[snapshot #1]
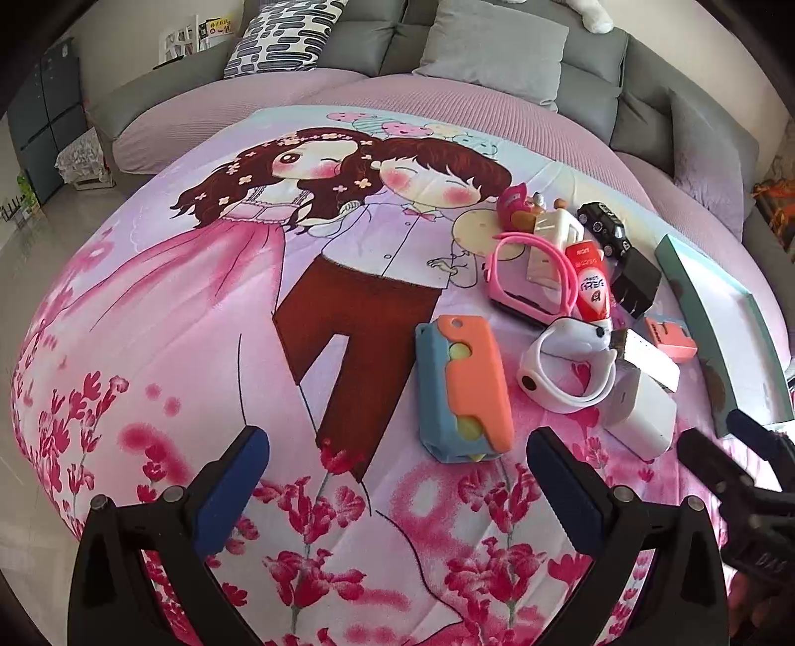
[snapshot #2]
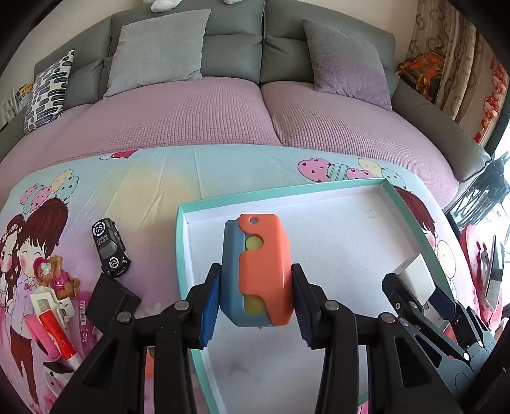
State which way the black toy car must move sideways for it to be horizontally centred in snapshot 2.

Right.

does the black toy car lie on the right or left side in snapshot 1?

Right.

